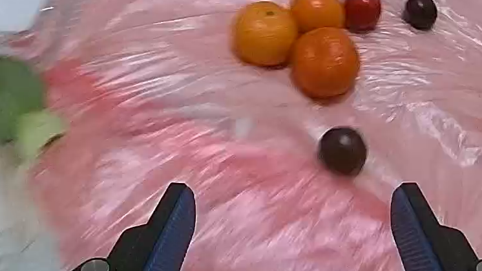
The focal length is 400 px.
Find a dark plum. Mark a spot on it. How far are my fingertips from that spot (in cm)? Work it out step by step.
Where the fingertips would meet: pixel (288, 191), depth ≈ 13.1 cm
Dark plum: pixel (341, 151), depth ≈ 21.2 cm
Ahead = object depth − fingertip depth = 21.2 − 13.1 = 8.1 cm
Right of the fingertips ≈ 2.8 cm
Down from the fingertips ≈ -0.1 cm
Total distance = √(ahead² + right² + down²) = √(8.1² + 2.8² + (-0.1)²) = 8.6 cm
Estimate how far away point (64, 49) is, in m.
0.247
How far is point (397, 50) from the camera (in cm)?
29.0
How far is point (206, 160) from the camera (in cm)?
20.7
